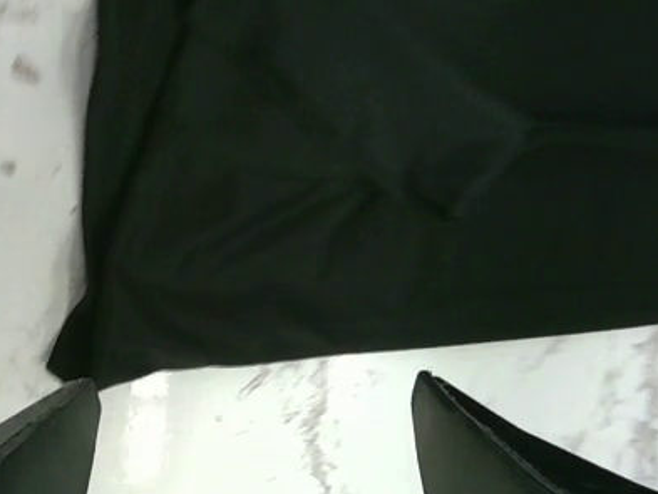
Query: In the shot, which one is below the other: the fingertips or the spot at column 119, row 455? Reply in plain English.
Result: The spot at column 119, row 455 appears below the fingertips in the shot.
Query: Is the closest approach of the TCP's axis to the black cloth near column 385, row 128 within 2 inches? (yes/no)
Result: No
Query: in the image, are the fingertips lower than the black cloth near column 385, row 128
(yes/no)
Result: Yes.
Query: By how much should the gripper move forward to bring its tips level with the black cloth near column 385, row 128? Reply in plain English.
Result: Along the gripper's pointing direction, the black cloth near column 385, row 128 lies ahead of the fingertips by 6.5 inches.
